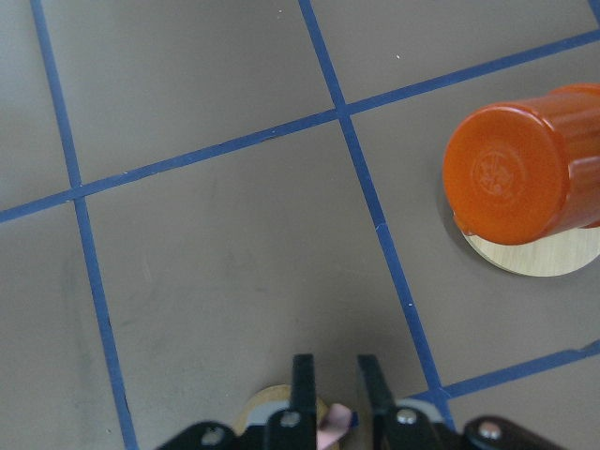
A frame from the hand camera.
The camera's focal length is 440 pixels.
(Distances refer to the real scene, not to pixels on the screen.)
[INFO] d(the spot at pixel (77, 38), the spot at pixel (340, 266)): 315 mm
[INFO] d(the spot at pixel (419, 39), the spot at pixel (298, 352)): 281 mm
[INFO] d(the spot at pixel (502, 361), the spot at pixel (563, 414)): 58 mm
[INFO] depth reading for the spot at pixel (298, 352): 342 mm
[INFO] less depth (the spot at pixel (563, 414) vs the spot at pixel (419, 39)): the spot at pixel (563, 414)
